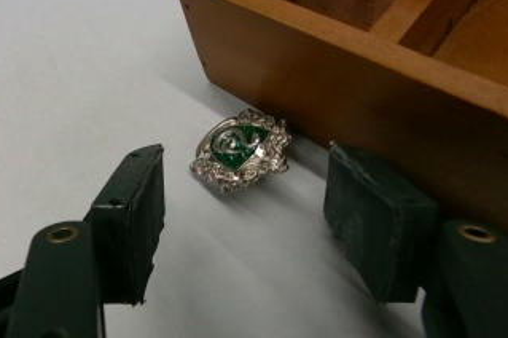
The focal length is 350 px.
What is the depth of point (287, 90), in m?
0.112
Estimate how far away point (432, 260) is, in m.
0.066
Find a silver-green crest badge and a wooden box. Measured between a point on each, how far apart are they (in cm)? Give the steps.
Silver-green crest badge: at (238, 152), depth: about 11.7 cm
Wooden box: at (389, 48), depth: about 7.7 cm
Gap in the image plane: about 4.0 cm
Depth gap = 11.7 - 7.7 = 4.0 cm
Distance = sqrt(gap in the image plane^2 + depth gap^2) = sqrt(4.0^2 + 4.0^2) = 5.7 cm
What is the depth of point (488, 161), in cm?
7.6
